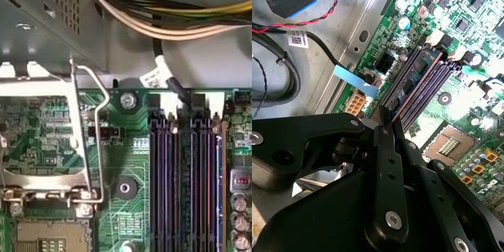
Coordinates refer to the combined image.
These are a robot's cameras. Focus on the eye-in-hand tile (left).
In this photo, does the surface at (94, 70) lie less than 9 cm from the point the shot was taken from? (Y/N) N.
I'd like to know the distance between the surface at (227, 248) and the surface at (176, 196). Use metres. 0.035 m.
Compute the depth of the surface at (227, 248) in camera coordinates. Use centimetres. 17.1 cm.
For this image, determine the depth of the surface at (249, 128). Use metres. 0.180 m.
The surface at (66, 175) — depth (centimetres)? 19.1 cm.
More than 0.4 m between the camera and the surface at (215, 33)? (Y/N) N.
